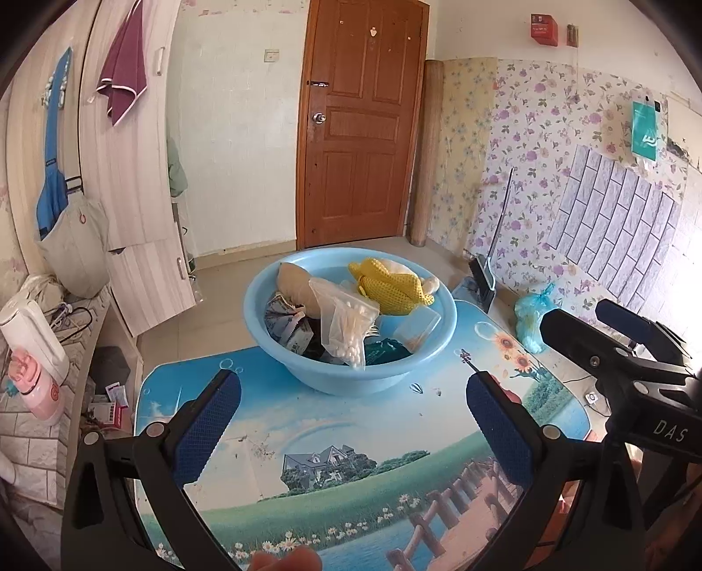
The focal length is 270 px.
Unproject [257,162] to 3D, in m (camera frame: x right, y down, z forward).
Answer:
(-0.551, -0.766, 1.365)

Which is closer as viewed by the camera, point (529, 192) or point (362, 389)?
point (362, 389)

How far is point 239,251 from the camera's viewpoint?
1.60 metres

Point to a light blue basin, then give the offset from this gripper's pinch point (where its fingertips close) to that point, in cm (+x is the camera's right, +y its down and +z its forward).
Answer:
(351,373), offset (-0.1, 3.1, 8.8)

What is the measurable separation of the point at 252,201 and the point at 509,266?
1.60m

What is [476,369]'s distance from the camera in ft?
1.15

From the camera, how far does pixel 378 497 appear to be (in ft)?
0.66

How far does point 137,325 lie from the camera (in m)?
0.85

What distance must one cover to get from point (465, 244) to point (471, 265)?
0.26 metres

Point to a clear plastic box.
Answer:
[416, 324]

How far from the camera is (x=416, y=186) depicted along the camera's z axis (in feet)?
6.20

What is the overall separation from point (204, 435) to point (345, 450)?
211 mm

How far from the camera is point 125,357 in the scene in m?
0.78

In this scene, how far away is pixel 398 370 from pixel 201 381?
0.25 meters

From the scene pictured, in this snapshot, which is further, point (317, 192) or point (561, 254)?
point (317, 192)

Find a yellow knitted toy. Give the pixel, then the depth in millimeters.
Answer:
(390,283), 289 millimeters

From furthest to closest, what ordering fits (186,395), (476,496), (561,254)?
(561,254) > (186,395) > (476,496)

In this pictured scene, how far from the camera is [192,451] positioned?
0.06 meters

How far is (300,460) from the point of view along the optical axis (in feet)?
0.76

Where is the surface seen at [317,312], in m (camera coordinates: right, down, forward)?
(-0.037, 0.019, 0.284)
